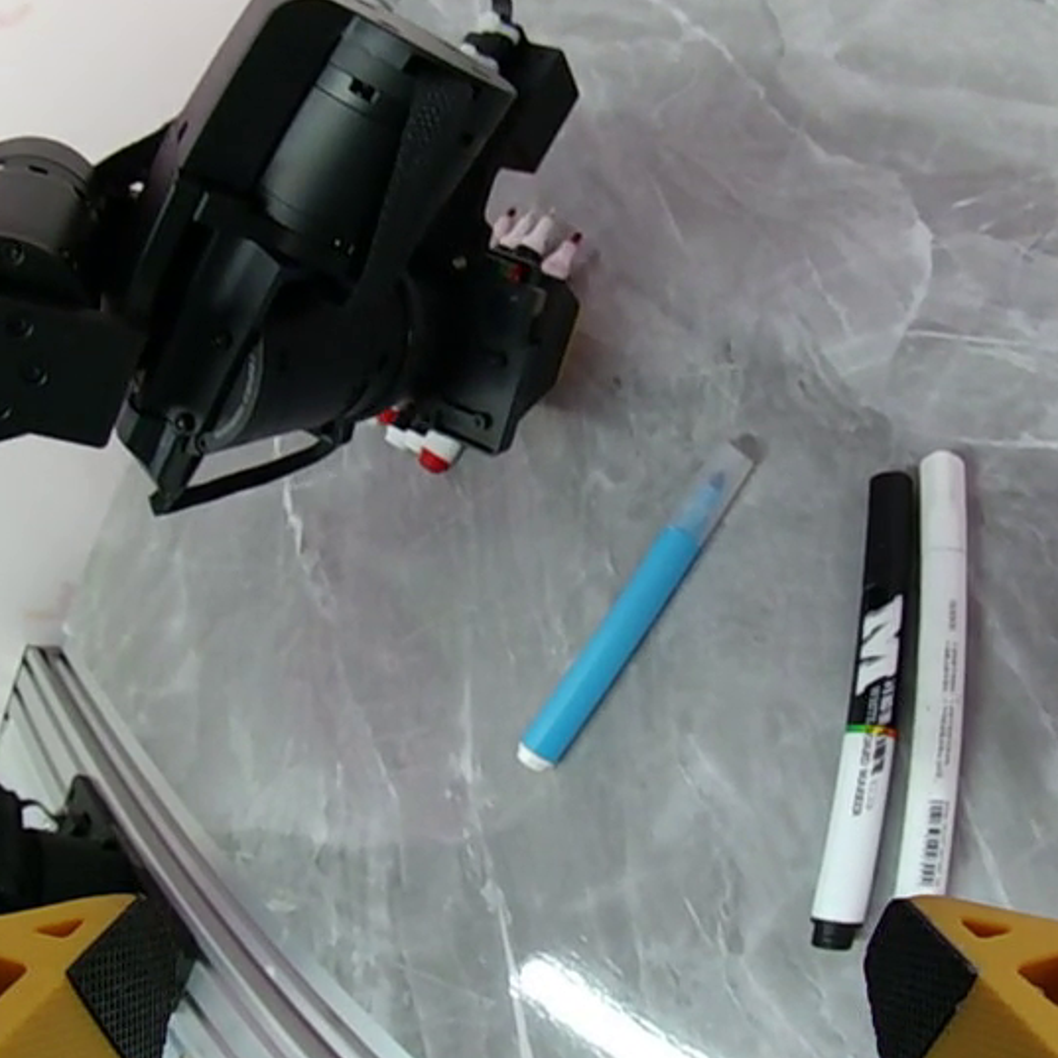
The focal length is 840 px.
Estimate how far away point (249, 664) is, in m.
0.431
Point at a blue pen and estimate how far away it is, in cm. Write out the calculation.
Pixel: (727, 471)
Endpoints: (529, 768), (742, 450)
Span in pixels = sqrt((742 - 529)^2 + (768 - 450)^2) = 383 px
Physical span: about 13.5 cm
Depth = focal length * physical span / span in pixels = 840 * 13.5 / 383 = 29.6 cm
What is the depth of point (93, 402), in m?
0.170
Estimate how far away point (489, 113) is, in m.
0.172
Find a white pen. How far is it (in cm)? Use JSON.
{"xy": [940, 621], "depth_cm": 21.7}
